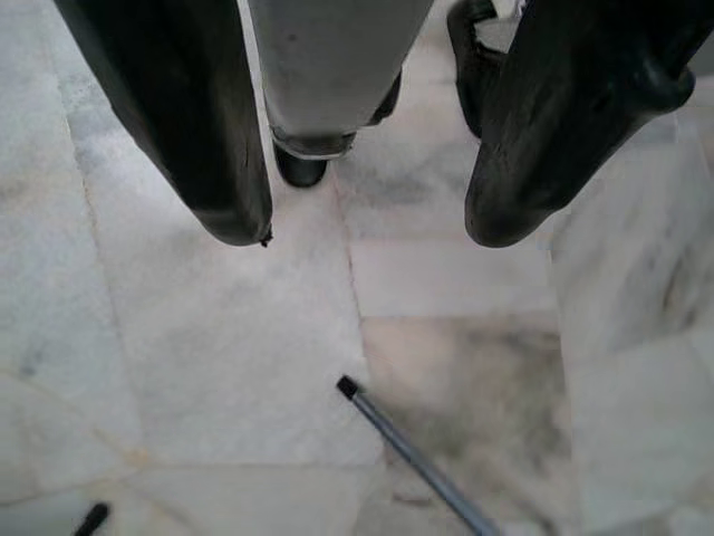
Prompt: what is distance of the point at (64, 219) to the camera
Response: 55.8 cm

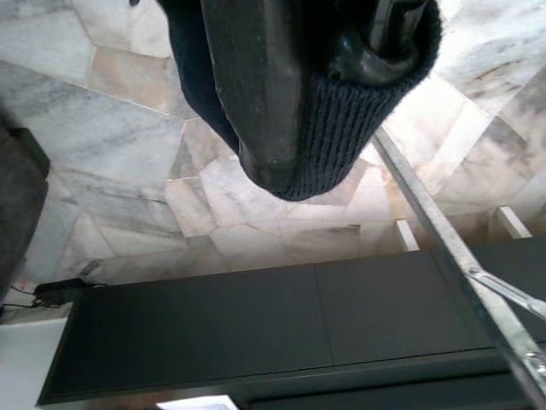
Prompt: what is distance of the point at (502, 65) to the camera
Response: 87.7 cm

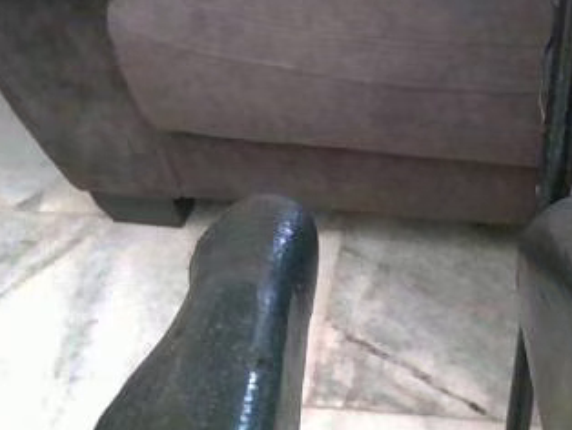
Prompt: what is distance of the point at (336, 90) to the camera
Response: 73.1 cm

